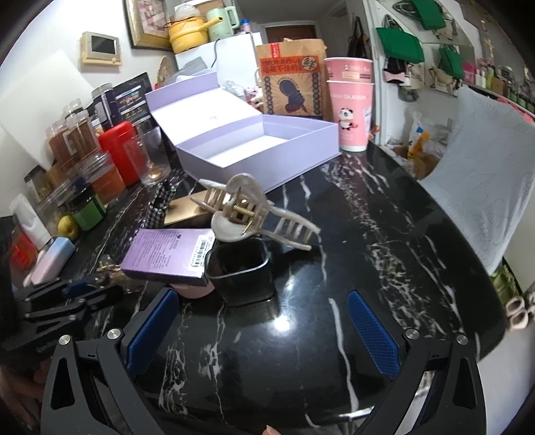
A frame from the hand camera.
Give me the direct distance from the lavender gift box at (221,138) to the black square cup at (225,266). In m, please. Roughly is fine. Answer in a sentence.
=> The estimated distance from the black square cup at (225,266) to the lavender gift box at (221,138) is 0.35m.
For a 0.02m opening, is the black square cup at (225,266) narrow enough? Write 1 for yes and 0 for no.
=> 0
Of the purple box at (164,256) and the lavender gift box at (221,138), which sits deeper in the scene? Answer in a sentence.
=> Ranking the purple box at (164,256) and the lavender gift box at (221,138) by depth, the farther comes out as the lavender gift box.
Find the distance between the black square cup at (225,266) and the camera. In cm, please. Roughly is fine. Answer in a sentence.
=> The camera is separated from the black square cup at (225,266) by 16cm.
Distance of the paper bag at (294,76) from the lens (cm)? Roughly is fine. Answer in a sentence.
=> In this image, the depth of the paper bag at (294,76) is roughly 35cm.
